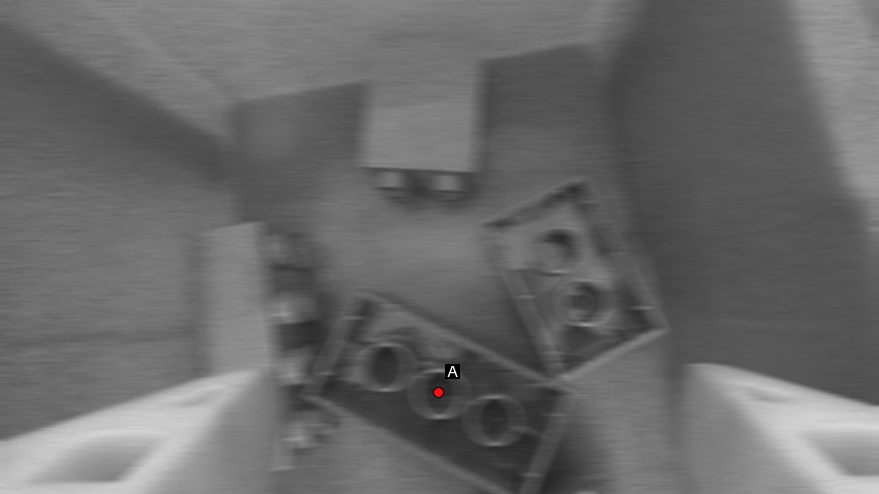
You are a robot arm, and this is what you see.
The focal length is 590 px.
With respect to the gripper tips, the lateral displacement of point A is 1 cm left.
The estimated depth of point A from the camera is 16 cm.
